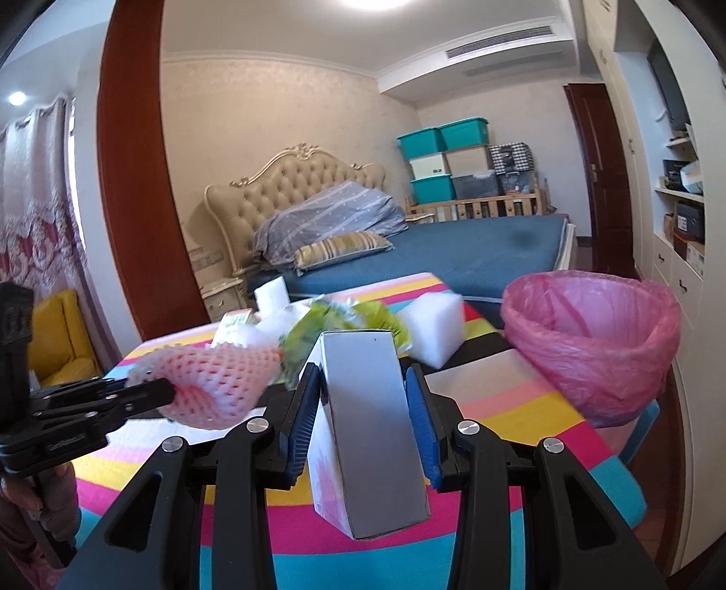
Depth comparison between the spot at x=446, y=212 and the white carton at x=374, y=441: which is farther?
The spot at x=446, y=212 is further away.
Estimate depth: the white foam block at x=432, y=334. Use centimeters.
Estimated at 28.1cm.
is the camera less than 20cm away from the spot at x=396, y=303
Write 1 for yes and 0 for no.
0
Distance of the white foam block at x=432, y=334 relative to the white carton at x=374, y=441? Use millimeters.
Roughly 193mm in a straight line.
